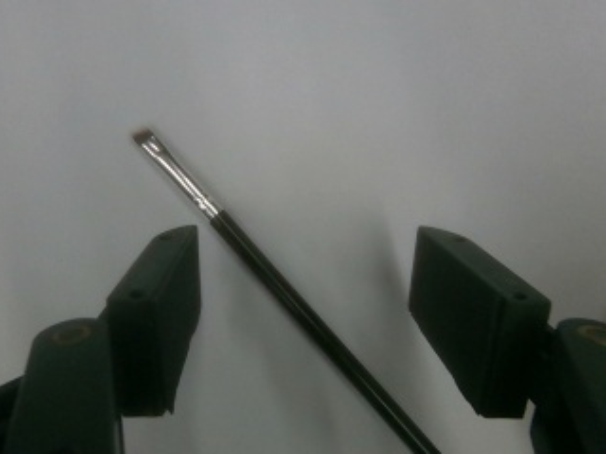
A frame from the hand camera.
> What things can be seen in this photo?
A thin brush and two gripper fingers
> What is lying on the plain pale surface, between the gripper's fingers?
A thin black-handled brush
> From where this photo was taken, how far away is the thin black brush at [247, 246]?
12.1 cm.
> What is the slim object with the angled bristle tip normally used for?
It is normally used for applying makeup or paint in fine lines.
